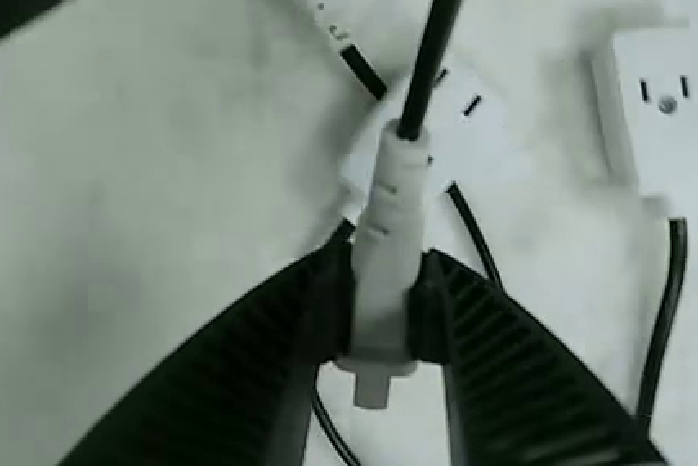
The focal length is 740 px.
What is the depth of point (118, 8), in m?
0.238
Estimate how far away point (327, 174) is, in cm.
23.1
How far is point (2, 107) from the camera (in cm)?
23.1
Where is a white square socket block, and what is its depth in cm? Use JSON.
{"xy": [651, 89], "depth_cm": 21.5}
